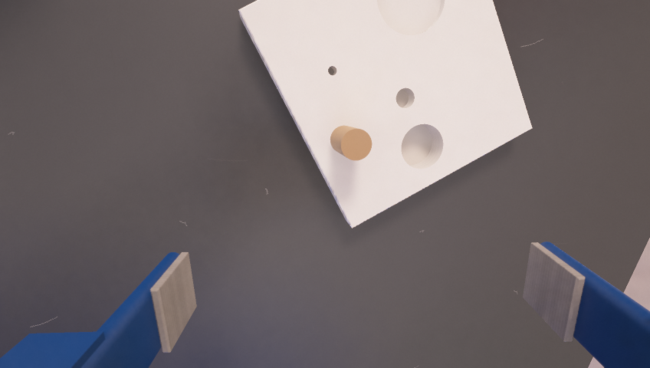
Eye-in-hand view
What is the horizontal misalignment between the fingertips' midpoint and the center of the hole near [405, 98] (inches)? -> approximately 2.7 in
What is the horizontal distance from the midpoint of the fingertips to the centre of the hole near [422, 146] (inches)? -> approximately 2.3 in
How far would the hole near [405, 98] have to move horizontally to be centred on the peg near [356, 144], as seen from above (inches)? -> approximately 1.4 in
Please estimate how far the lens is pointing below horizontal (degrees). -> approximately 74°
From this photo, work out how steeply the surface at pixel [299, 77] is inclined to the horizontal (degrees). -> approximately 0°
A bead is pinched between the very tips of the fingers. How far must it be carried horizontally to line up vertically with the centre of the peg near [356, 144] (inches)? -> approximately 1.5 in
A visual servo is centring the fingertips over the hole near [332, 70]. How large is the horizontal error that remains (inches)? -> approximately 2.7 in
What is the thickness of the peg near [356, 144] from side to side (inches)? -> approximately 0.5 in
